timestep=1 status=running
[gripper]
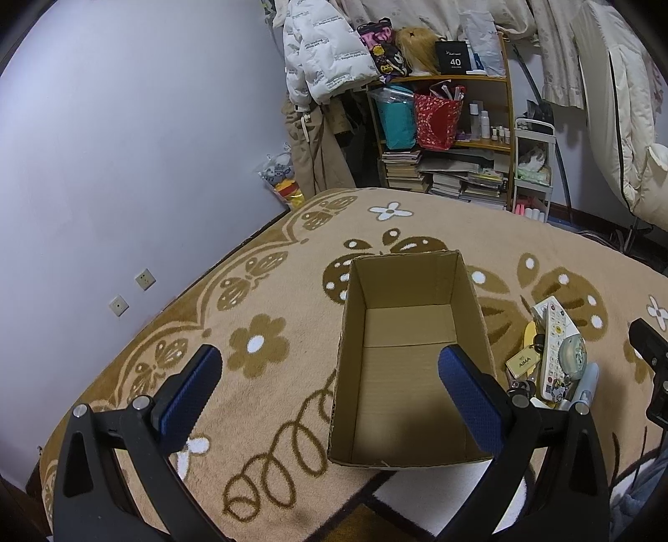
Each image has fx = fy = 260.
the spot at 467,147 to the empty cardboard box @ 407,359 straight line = 43.5 inches
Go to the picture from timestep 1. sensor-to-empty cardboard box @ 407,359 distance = 12.7 inches
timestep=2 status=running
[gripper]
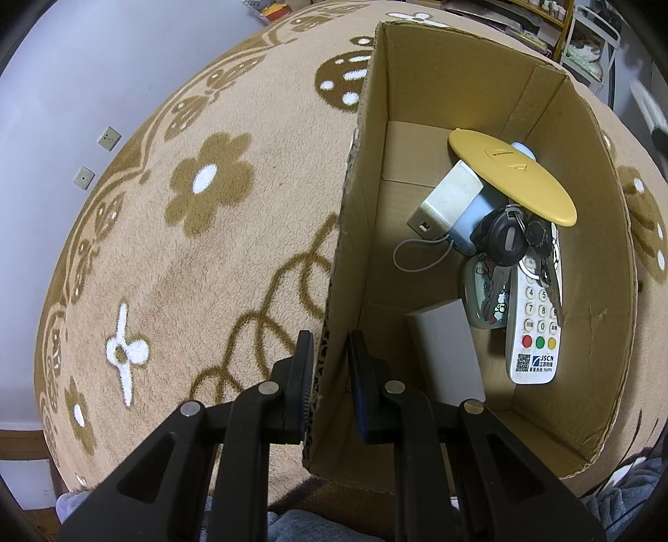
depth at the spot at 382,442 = 2.5 inches
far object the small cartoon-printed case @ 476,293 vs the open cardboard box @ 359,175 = the small cartoon-printed case
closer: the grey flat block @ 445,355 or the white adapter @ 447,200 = the grey flat block
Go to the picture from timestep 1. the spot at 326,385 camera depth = 12.8 inches
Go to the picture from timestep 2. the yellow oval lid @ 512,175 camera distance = 5.0 inches
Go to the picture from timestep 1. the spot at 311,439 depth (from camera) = 10.7 inches
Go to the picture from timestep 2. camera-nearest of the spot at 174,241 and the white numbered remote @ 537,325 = the white numbered remote @ 537,325
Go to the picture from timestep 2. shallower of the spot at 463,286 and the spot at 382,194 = the spot at 463,286
